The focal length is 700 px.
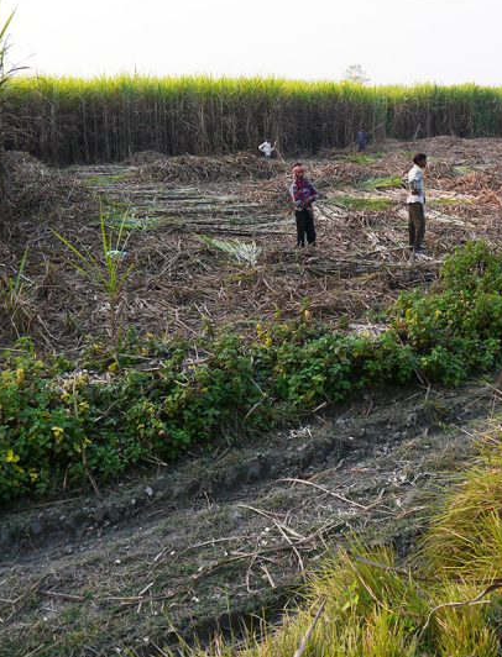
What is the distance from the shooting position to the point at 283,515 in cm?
387

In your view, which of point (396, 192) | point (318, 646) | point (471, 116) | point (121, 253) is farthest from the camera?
point (471, 116)

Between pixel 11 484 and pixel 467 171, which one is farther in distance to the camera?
pixel 467 171

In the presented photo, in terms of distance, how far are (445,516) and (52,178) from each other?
8707mm

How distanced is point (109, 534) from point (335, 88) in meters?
21.0

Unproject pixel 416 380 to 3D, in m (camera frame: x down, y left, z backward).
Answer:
(0.41, -1.28, -5.46)

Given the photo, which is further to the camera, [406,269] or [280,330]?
[406,269]

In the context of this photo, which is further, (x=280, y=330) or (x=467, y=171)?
(x=467, y=171)

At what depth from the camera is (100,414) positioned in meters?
4.54

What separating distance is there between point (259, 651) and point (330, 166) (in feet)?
44.1

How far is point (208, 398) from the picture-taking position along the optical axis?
470 centimetres

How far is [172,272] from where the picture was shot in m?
7.75

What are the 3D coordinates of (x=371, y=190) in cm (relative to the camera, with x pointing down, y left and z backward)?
(-256, -224, -1302)

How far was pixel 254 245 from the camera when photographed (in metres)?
8.63

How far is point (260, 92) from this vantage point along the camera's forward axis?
65.3 feet

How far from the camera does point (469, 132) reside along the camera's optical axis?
1080 inches

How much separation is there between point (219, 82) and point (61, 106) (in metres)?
4.34

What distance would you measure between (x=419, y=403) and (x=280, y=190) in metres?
7.85

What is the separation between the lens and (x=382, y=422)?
16.2 ft

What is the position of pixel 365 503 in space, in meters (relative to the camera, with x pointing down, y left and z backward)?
(0.97, -0.64, -3.93)

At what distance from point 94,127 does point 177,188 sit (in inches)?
273

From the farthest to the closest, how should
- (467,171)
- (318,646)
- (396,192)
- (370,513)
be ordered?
(467,171)
(396,192)
(370,513)
(318,646)

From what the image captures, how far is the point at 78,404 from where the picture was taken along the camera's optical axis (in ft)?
14.7
